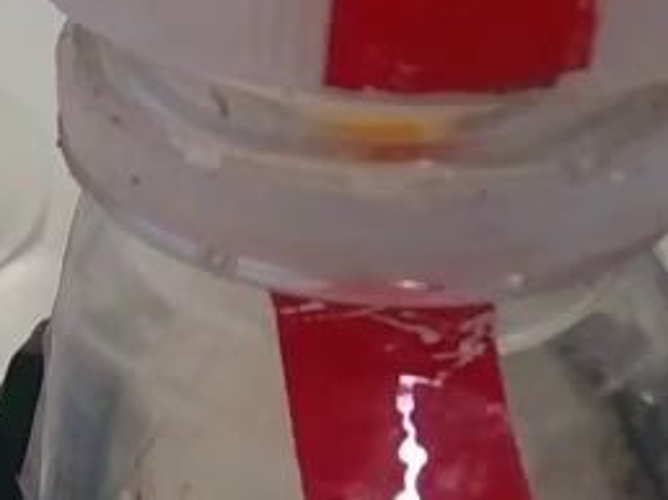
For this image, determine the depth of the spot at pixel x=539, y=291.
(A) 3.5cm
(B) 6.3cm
B
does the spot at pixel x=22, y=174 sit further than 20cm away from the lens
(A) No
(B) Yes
B
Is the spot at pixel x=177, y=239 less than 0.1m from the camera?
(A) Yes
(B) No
A
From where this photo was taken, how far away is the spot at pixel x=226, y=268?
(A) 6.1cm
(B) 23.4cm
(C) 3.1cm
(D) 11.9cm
A
